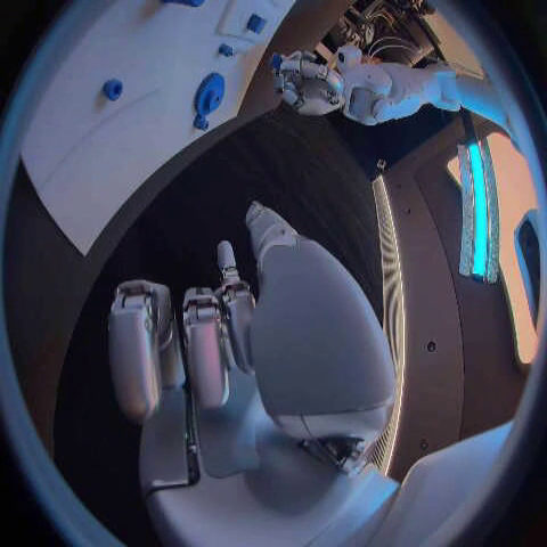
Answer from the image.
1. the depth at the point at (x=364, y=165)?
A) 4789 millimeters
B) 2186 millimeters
B
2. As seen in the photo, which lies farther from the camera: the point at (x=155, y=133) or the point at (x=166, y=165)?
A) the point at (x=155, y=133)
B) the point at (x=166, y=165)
B
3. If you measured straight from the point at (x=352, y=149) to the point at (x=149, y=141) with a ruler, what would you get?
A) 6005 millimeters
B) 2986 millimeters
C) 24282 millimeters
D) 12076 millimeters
B
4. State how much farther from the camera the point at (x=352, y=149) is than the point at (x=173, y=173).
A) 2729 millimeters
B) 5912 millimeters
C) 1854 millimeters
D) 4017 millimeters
C
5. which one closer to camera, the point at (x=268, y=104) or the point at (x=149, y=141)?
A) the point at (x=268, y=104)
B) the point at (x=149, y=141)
B
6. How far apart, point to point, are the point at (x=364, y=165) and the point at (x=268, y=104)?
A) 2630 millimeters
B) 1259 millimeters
A
